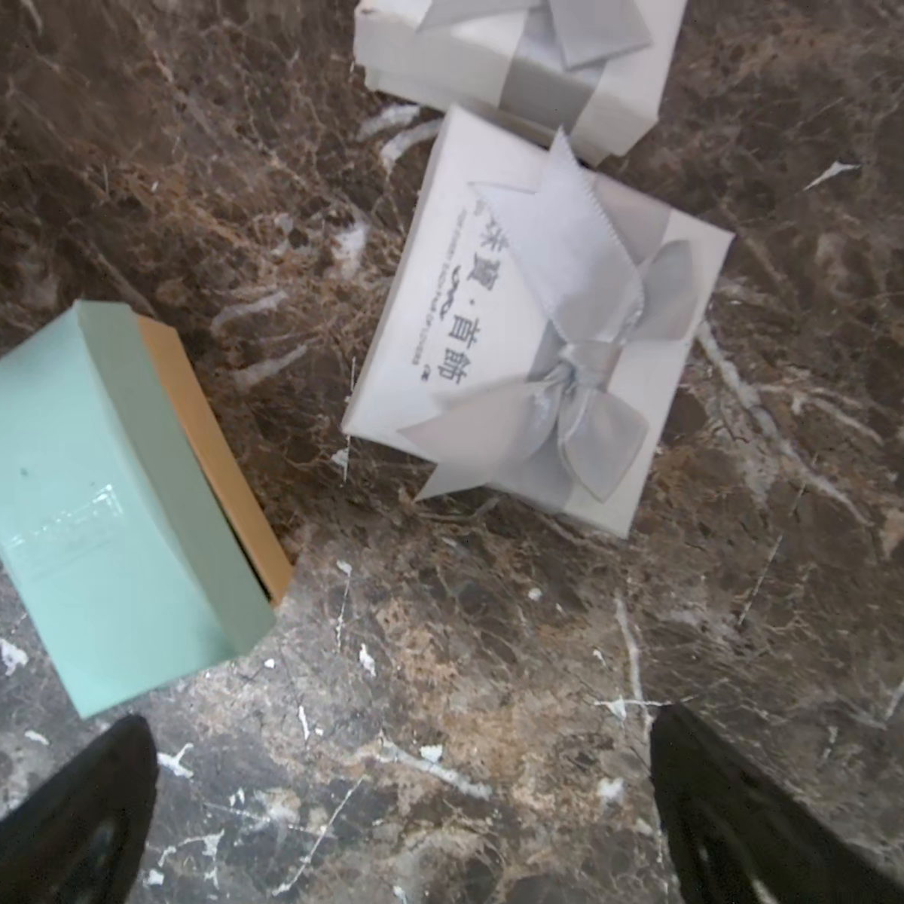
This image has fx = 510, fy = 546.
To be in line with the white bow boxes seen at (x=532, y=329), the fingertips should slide 2.9 centimetres right.
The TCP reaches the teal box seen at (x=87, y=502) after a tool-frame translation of 7.2 centimetres left, 2.6 centimetres up and 3.5 centimetres forward.
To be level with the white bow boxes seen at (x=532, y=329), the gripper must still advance 5.2 centimetres.
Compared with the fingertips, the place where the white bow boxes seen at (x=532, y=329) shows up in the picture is higher.
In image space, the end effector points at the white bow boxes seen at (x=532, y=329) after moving up.
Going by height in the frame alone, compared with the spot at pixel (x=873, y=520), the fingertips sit lower.
